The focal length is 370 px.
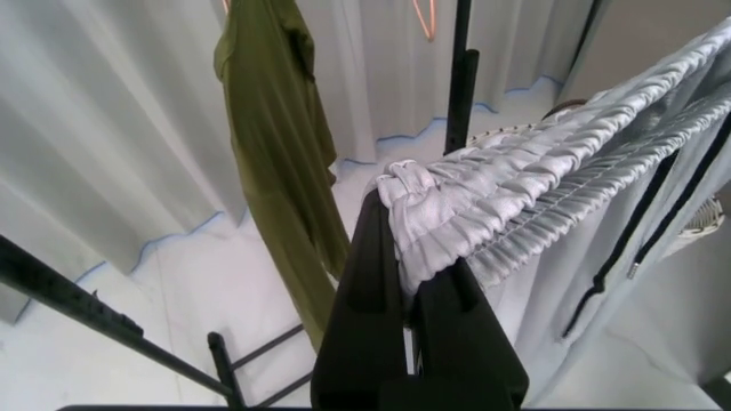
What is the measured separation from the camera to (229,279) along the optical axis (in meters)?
1.249

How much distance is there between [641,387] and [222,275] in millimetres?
1243

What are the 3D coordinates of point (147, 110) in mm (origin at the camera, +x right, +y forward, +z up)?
(-593, 1034, 272)

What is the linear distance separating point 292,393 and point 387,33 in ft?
3.700

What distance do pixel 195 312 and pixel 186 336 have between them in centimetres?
7.8

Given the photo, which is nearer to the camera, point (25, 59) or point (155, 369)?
point (25, 59)

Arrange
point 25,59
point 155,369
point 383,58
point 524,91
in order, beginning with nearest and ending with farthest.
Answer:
point 25,59, point 155,369, point 383,58, point 524,91

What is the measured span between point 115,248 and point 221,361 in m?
0.555

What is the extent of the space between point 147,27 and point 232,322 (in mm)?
841

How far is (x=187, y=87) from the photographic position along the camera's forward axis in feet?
3.407

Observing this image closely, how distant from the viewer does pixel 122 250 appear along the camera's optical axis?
4.152 feet

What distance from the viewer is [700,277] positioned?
42.47 inches

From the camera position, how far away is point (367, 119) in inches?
52.69

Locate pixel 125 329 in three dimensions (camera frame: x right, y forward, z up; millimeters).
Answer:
(-404, 634, -210)

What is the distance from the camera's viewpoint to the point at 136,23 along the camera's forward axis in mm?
871

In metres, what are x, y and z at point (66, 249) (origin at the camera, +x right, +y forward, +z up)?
(-0.967, 1.217, -0.139)

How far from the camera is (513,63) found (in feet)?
5.109

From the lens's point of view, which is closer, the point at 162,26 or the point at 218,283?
the point at 162,26

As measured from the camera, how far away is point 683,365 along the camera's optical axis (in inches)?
37.01

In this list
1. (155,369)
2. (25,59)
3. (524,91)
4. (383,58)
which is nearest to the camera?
(25,59)

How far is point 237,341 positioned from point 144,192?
0.567m

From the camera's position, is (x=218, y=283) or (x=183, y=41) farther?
(x=218, y=283)

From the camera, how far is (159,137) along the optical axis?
1.106 m
